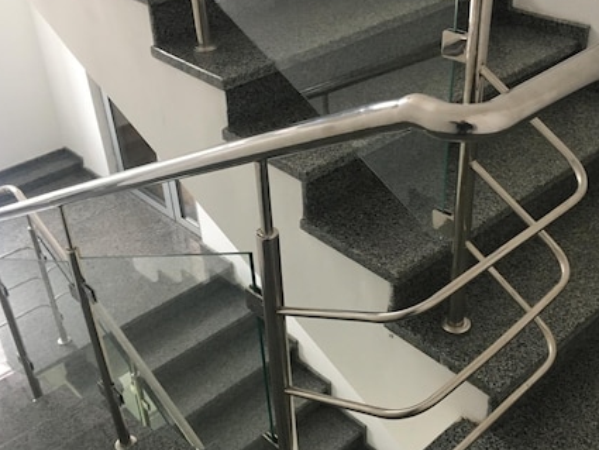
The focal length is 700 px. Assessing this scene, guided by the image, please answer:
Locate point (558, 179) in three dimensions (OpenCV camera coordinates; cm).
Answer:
(72, -12, 191)

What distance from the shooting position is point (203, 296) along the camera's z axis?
209 centimetres

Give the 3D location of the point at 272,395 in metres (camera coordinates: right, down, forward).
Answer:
(-0.05, 0.30, 1.23)

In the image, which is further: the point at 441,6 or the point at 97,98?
the point at 97,98

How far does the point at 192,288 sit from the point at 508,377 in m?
1.01

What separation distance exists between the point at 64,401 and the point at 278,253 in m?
2.24

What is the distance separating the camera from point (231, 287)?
5.80 ft

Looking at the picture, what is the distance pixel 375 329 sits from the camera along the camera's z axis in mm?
1732

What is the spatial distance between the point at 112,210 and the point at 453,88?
485 centimetres

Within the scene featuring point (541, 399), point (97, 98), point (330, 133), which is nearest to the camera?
point (330, 133)

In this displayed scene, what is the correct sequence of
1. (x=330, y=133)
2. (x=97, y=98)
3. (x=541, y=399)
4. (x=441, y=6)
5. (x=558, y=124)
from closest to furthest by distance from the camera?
1. (x=330, y=133)
2. (x=441, y=6)
3. (x=541, y=399)
4. (x=558, y=124)
5. (x=97, y=98)

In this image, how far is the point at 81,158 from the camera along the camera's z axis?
6104 mm

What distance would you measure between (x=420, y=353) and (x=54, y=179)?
506 cm

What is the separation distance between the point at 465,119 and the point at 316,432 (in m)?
3.45

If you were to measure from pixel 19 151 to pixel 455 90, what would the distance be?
5355 mm

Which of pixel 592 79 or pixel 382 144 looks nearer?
pixel 592 79

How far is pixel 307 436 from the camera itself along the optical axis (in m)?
3.96

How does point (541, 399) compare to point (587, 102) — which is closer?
point (541, 399)

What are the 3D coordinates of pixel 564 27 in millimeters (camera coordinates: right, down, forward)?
(887, -660, 2298)

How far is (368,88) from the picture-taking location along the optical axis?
147 centimetres

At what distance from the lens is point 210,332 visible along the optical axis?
1966mm

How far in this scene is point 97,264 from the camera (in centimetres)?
195

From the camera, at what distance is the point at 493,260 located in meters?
1.11
